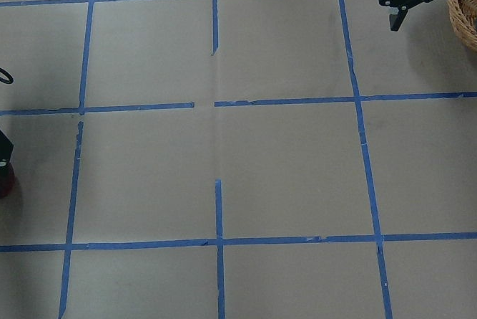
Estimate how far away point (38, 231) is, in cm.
80.4
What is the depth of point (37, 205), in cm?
82.9
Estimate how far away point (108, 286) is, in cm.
76.8
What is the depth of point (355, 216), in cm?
79.2
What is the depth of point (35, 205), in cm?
82.9
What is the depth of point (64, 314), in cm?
75.0
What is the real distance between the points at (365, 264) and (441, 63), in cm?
39.0
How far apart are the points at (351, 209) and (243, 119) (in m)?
0.232
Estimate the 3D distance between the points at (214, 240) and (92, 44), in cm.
43.3
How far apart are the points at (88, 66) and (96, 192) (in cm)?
24.6
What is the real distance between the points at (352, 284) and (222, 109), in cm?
34.9
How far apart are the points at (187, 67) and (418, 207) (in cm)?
45.4
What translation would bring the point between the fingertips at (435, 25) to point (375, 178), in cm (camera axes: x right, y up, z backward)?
2.5, -20.3, -26.6
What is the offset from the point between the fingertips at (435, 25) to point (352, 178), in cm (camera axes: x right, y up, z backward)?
-1.1, -20.2, -27.2
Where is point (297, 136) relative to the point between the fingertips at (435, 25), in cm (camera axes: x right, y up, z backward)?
-9.6, -13.6, -30.5
